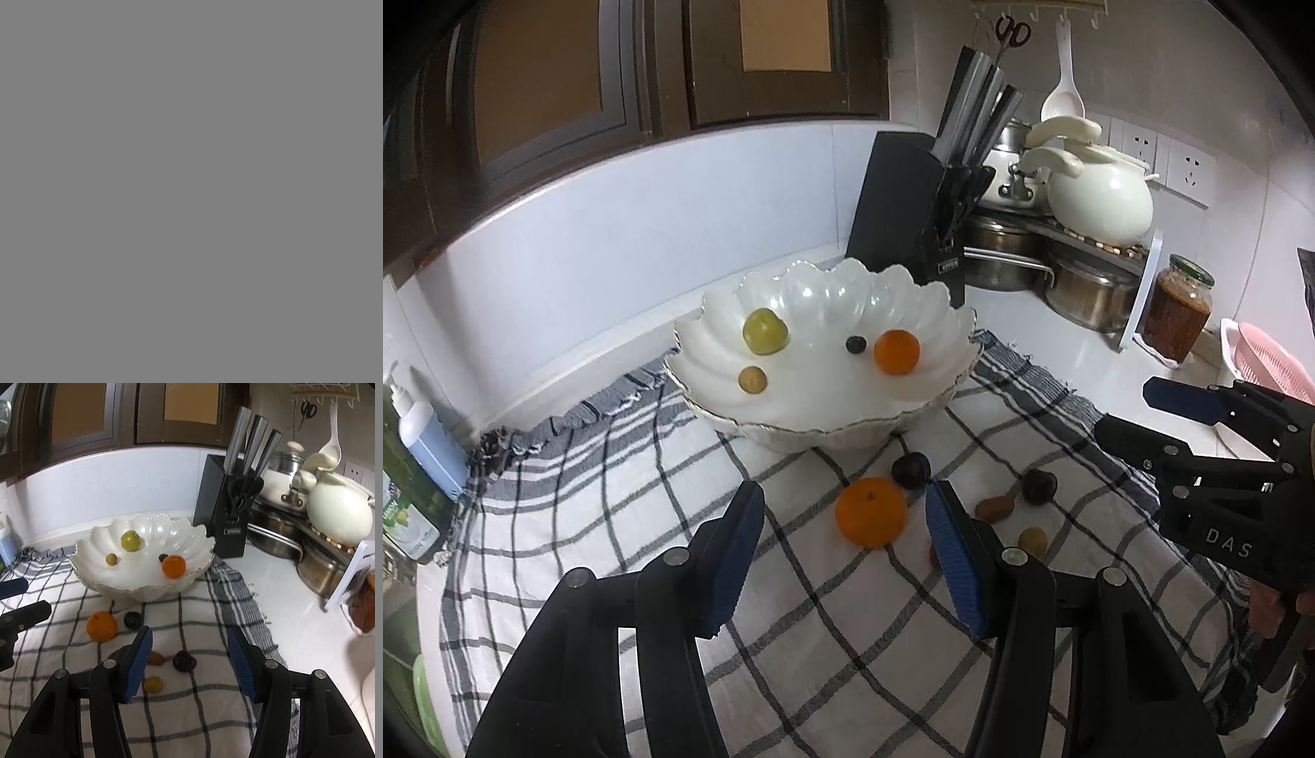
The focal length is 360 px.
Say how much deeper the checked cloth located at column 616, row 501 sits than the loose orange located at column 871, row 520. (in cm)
4.0 centimetres
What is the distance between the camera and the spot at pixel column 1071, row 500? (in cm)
23.7 centimetres
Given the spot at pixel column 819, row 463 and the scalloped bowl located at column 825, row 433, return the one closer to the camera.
The scalloped bowl located at column 825, row 433
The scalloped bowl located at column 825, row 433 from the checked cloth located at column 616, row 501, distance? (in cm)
19.5 centimetres
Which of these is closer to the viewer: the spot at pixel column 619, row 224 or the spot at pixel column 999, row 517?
The spot at pixel column 999, row 517
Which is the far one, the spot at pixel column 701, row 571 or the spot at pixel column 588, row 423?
The spot at pixel column 588, row 423
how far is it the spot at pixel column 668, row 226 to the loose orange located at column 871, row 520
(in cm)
37.1 centimetres
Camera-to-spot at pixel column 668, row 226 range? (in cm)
34.2 centimetres
